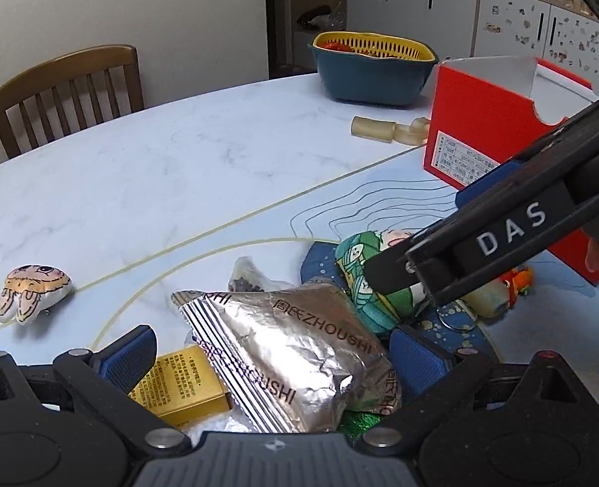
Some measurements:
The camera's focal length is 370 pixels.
In terms of depth, which comes first from the camera: the point at column 104, row 135 or the point at column 52, row 299?
Answer: point at column 52, row 299
What is the depth separation between the point at column 505, row 186 and the point at column 315, row 104, the farther of the two? [centimetres] Digits only.
Answer: 36.5
between the point at column 50, row 66 and the point at column 215, row 50 which is further from camera
Answer: point at column 215, row 50
What's the camera depth reading for the point at column 65, row 125? [centimetres] Digits only.
Answer: 87.7
Kindly provide the distance between the point at column 104, row 135 and the point at column 505, row 186. [centimetres] Digits only.
Answer: 45.2
